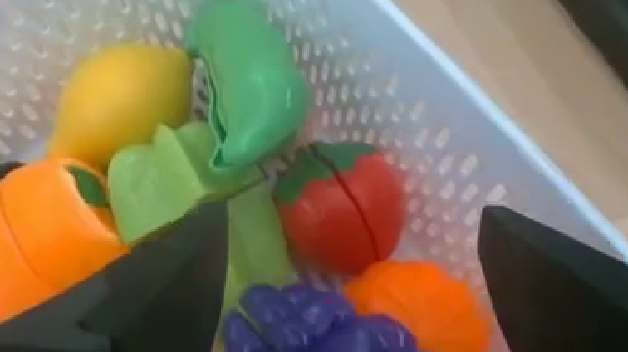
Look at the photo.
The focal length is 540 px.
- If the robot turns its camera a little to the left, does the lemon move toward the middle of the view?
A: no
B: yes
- B
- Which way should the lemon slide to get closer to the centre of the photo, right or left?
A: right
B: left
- A
